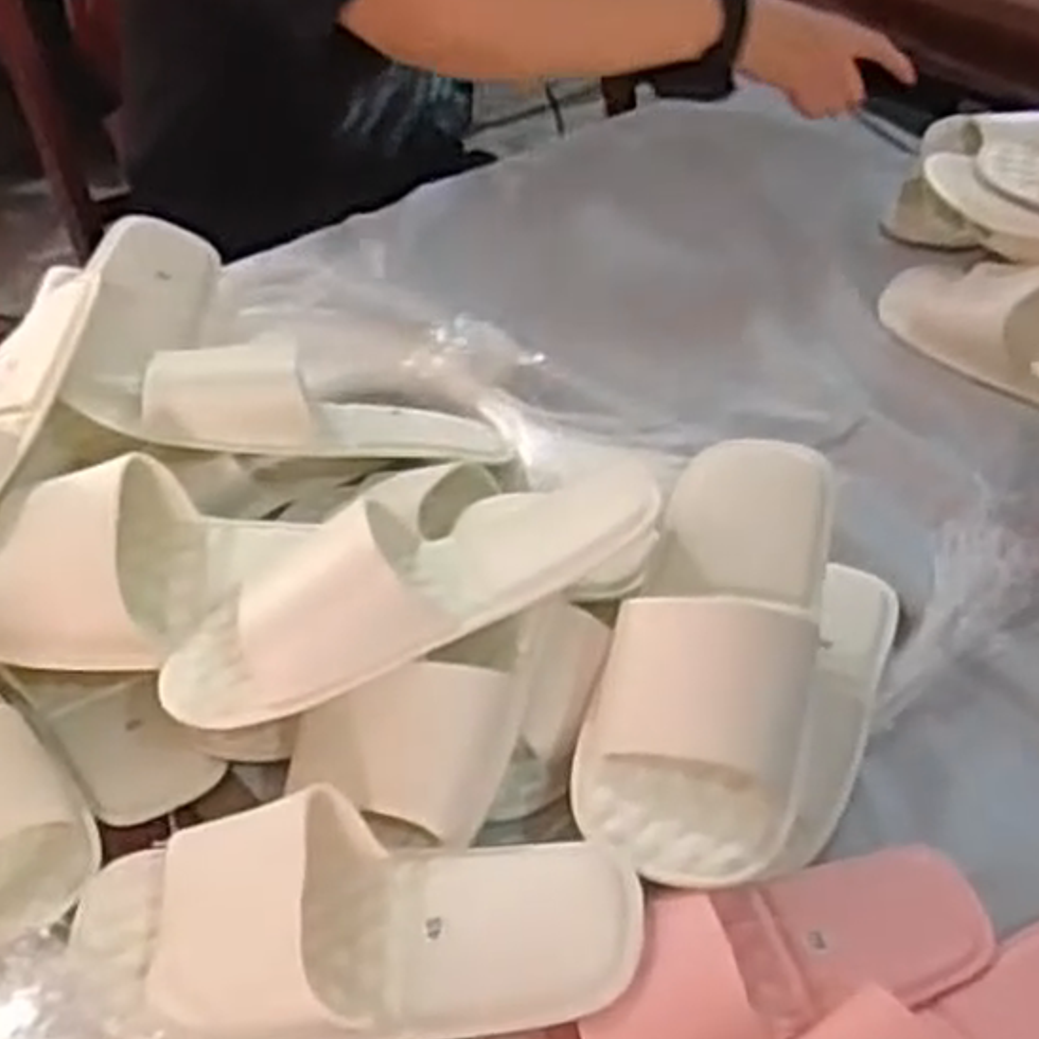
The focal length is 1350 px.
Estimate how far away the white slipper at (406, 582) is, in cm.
66.5
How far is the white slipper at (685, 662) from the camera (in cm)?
64.8
